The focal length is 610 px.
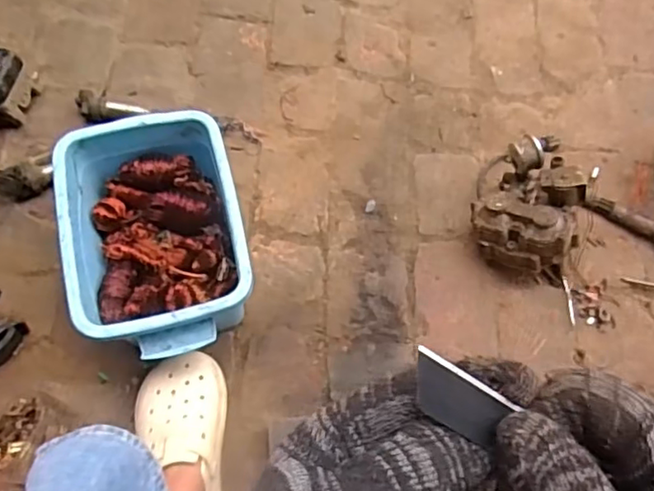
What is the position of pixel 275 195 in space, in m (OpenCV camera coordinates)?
(-0.074, -0.073, 0.912)

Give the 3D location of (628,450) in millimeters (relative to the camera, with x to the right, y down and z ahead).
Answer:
(96, 65, 186)

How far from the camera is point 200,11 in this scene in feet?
3.37

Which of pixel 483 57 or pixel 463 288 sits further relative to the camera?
pixel 483 57

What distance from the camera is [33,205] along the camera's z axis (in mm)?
897

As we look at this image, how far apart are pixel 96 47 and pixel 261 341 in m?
0.55

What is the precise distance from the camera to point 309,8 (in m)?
1.04

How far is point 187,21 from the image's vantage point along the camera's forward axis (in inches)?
40.44

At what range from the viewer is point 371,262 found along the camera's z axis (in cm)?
87.0

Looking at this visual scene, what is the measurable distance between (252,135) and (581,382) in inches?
31.58

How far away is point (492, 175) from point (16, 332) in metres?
0.68

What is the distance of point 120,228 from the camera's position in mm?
797

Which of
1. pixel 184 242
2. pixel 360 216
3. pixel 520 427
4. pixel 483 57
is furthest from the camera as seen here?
pixel 483 57

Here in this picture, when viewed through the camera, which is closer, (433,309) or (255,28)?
(433,309)

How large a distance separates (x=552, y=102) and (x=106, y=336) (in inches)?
29.78

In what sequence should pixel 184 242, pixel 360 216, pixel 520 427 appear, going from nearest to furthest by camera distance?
1. pixel 520 427
2. pixel 184 242
3. pixel 360 216

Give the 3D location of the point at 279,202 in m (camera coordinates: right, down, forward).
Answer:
(-0.068, -0.063, 0.910)

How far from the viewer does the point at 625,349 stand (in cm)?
81.8

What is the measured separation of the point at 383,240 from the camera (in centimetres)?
88.5

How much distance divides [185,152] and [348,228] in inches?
9.84

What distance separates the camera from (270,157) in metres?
0.93

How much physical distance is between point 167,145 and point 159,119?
0.143ft

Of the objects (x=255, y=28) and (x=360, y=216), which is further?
(x=255, y=28)
